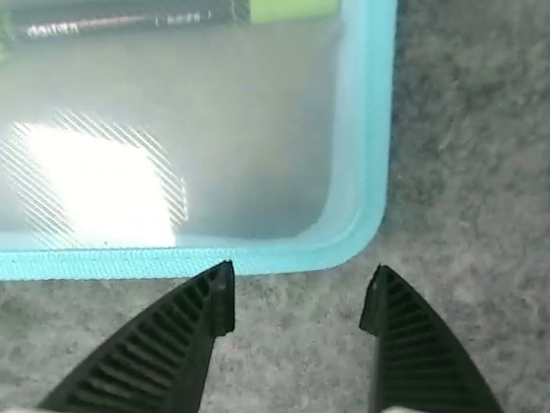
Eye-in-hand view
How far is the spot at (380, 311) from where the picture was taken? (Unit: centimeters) 11.1 cm
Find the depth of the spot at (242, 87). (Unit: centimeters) 15.3 cm
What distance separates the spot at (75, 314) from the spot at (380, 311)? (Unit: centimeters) 11.4 cm
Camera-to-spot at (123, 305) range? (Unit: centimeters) 16.6 cm
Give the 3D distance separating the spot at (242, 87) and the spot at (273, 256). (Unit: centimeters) 5.7 cm
